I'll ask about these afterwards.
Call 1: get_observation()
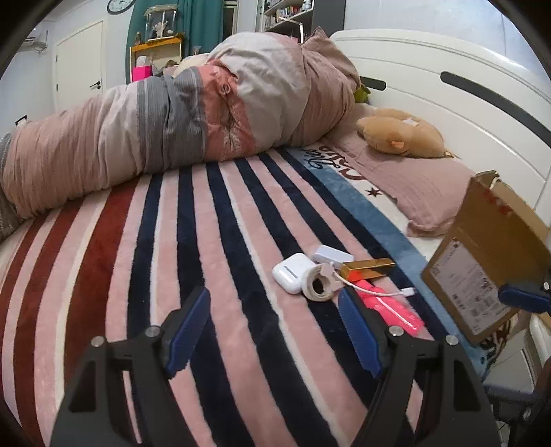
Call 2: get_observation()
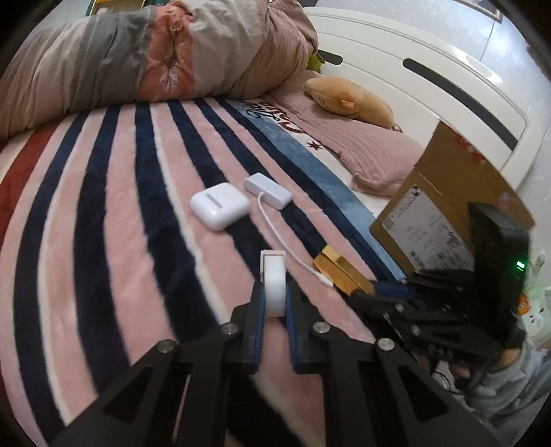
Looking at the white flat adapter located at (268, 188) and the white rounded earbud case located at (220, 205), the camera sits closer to the white rounded earbud case.
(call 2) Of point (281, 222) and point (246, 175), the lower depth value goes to point (281, 222).
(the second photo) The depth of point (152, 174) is 7.8 in.
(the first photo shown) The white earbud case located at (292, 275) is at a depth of 9.4 in.
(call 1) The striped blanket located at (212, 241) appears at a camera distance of 11.6 in.
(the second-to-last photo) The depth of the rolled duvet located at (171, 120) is 14.3 in.
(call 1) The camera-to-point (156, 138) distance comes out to 14.3 in.
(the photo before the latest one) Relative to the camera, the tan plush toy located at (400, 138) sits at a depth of 15.6 in.
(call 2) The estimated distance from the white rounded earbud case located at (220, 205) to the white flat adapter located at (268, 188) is 2.7 in.
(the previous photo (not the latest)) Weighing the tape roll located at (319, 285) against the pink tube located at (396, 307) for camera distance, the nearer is the pink tube.
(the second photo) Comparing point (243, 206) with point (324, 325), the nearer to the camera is point (324, 325).
